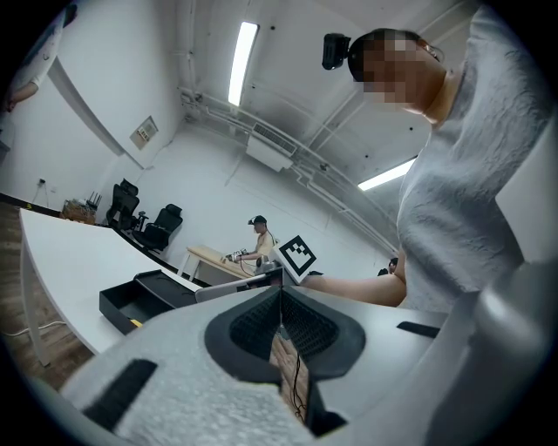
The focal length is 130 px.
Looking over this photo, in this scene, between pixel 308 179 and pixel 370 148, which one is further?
pixel 308 179

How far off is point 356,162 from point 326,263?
2556 mm

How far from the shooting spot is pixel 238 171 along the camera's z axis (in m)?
2.75

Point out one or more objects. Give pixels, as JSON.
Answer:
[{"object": "box", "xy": [116, 302]}]

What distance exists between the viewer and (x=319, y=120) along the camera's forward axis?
198.1 centimetres

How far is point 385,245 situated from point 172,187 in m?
6.11

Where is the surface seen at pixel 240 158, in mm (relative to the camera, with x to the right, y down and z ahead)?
(-873, -1406, 2778)

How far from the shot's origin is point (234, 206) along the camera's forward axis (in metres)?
2.65

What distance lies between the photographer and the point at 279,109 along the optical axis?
2035mm

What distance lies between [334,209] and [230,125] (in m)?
3.28

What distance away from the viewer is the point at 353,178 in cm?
306.3

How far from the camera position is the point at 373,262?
3824mm

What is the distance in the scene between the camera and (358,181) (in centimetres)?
308.1

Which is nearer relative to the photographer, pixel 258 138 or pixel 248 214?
pixel 258 138

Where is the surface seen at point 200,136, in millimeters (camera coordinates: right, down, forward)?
(-1838, -1981, 2511)

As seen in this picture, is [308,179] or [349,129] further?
[308,179]

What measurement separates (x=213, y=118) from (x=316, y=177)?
2.85 meters

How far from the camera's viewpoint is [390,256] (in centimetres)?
413.6
